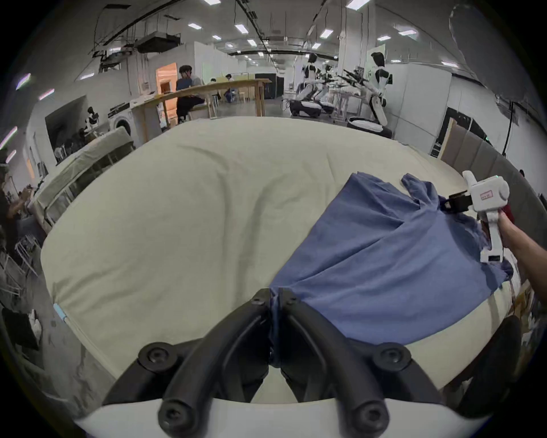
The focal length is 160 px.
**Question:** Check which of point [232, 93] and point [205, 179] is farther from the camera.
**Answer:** point [232, 93]

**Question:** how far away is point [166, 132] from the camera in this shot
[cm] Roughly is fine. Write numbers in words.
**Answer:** seventy-four centimetres

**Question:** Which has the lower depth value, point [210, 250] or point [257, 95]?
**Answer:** point [210, 250]

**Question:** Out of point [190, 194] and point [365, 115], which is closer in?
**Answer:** point [190, 194]

